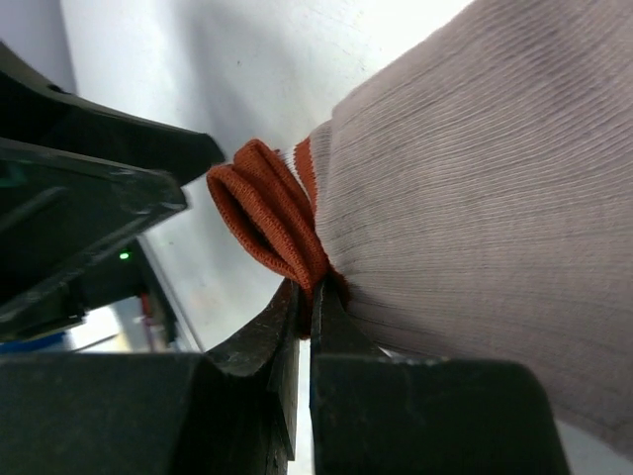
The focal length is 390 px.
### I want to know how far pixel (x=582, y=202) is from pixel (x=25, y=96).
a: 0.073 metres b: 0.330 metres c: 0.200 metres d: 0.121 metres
c

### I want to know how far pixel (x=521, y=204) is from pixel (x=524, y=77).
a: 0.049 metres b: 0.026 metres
b

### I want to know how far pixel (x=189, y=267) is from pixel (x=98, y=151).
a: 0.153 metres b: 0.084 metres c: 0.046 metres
a

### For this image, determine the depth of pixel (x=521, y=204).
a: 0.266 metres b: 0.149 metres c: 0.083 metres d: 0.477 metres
c

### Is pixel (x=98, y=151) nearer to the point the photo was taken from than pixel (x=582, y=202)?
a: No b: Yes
a

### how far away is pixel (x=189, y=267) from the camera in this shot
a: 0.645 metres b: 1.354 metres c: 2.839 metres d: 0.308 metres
d

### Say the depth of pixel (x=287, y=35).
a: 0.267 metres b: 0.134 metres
b

